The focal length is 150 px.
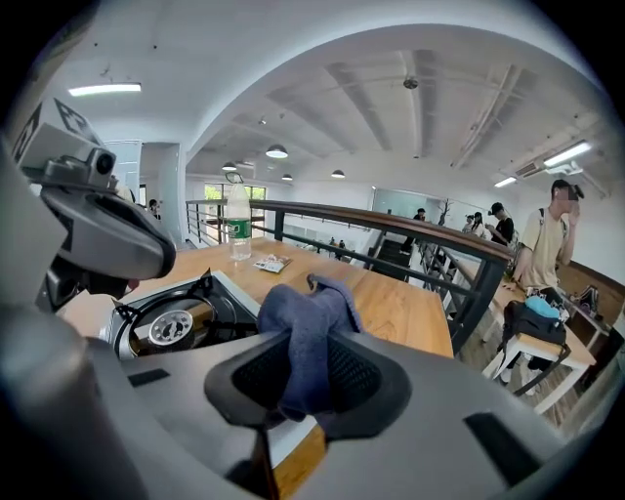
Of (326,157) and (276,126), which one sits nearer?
(276,126)

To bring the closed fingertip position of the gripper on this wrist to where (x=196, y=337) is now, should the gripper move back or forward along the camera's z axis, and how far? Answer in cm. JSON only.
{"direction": "forward", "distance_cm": 3.6}

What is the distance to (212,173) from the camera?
14.447ft

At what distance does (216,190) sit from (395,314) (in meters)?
6.853

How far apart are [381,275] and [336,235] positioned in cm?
570.5

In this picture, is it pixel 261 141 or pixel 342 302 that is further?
pixel 261 141

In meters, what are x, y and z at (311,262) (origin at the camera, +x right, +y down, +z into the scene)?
(-0.005, 0.027, 0.616)

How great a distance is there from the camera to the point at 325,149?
477.9 cm

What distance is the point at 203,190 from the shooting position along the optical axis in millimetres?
4649

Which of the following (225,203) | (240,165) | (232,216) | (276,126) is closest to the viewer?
(232,216)

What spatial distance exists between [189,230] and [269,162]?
4269 mm

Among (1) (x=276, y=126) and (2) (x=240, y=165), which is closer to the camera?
(1) (x=276, y=126)

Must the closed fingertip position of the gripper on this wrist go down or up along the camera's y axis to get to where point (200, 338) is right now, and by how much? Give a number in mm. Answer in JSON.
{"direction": "down", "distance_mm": 48}

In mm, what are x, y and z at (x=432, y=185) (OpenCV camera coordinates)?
(4170, -2468, 3983)

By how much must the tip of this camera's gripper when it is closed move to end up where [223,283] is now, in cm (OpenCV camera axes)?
(-16.6, 0.1, 15.2)

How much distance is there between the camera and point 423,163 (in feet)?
12.670

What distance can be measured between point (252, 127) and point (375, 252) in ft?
18.330

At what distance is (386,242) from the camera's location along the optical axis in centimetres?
562.6

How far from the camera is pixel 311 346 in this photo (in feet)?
0.283

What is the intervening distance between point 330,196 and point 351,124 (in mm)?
3058

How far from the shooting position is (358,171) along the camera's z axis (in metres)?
5.123

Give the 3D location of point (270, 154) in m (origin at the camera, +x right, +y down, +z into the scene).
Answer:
(-0.936, -2.309, 2.902)

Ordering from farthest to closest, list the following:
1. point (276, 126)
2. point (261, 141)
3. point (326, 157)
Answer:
point (326, 157), point (261, 141), point (276, 126)

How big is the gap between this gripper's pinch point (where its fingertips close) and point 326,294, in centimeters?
3.2

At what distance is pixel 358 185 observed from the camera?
537.8 cm

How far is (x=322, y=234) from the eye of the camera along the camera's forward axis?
6.364 metres

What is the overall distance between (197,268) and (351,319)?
56.5 centimetres
